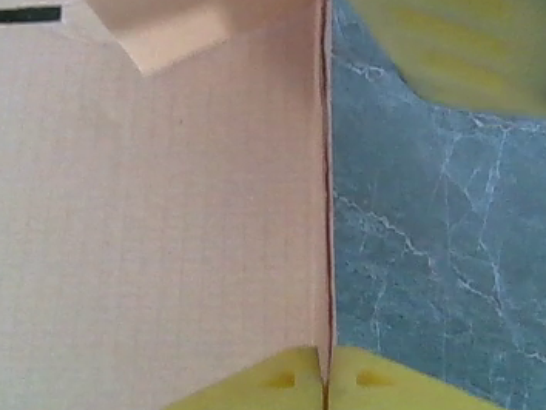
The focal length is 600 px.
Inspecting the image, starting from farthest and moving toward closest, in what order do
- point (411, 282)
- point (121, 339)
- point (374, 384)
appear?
point (411, 282) → point (121, 339) → point (374, 384)

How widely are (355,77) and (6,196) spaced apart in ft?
0.34

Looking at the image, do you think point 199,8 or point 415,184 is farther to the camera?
point 415,184

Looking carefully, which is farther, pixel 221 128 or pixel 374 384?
pixel 221 128

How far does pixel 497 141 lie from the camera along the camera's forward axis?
0.19 m

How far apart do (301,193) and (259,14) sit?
0.04 meters

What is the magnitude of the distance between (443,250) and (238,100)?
0.256 ft

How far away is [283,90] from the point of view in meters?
0.14

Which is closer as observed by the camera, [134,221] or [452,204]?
[134,221]

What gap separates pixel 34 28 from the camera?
5.87 inches

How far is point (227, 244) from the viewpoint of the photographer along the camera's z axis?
0.421 ft

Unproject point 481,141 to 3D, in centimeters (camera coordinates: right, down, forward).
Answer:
(6.7, -2.0, 18.8)

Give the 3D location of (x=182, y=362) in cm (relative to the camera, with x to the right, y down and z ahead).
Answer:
(-1.7, 3.1, 12.4)

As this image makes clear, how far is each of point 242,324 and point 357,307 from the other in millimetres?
49

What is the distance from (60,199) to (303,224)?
5.3cm

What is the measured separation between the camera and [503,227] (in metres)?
0.18

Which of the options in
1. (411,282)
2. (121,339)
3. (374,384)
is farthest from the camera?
(411,282)

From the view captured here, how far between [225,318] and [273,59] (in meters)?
0.06

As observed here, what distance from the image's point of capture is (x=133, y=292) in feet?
0.42

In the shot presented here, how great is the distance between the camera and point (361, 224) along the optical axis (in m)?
0.17

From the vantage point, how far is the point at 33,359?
0.420ft

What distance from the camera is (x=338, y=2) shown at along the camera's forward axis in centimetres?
19.5

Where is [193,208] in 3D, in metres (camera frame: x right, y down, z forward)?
(-0.017, 0.001, 0.131)
